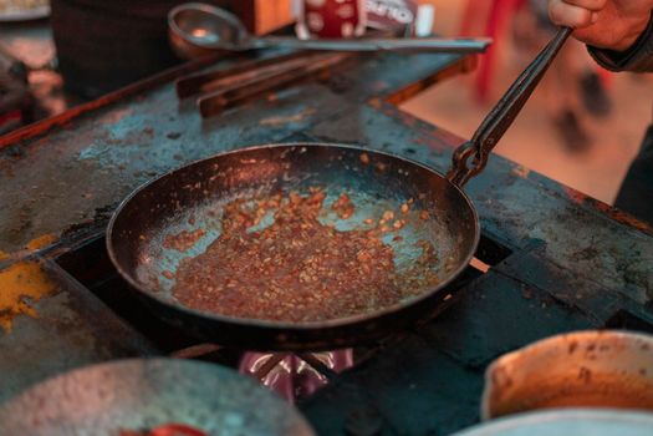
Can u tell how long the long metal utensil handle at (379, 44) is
10.0 inches
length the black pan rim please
10.2 inches
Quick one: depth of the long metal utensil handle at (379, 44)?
44.4 inches
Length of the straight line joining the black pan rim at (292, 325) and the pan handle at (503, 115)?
10.2 inches
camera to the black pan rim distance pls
28.0 inches
